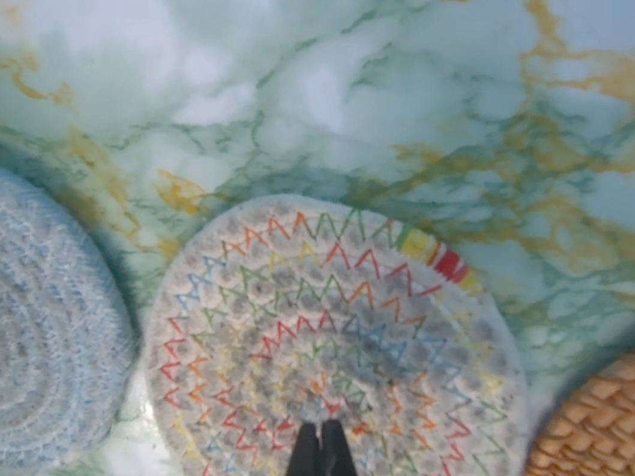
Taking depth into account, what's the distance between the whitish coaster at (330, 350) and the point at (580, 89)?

80 mm

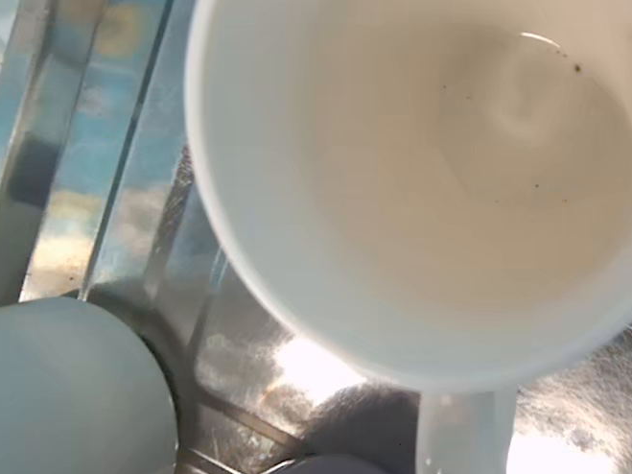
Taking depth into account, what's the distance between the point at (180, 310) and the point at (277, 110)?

133 mm

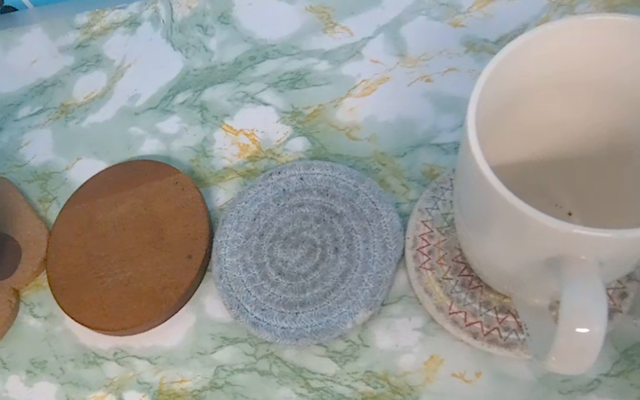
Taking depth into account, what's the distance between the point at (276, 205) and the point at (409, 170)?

80 mm

